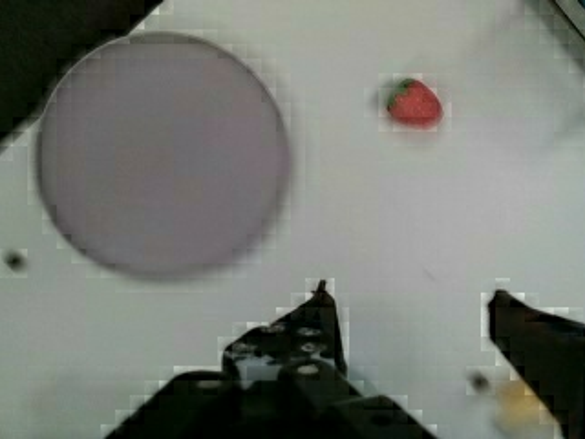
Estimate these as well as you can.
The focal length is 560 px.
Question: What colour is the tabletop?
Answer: The tabletop is a pale greyish white.

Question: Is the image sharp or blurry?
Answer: Blurry

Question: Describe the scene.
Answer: A pale tabletop holds a round, greyish-lilac plate and a small red strawberry with a green top. Black gripper fingers reach in from the bottom and right edges, with a blurry yellowish object near the lower right. Dark objects are partly visible in the upper corners.

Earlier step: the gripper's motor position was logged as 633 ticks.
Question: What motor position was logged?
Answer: The logged motor position was 633 ticks.

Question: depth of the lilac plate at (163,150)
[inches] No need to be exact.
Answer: about 19 inches

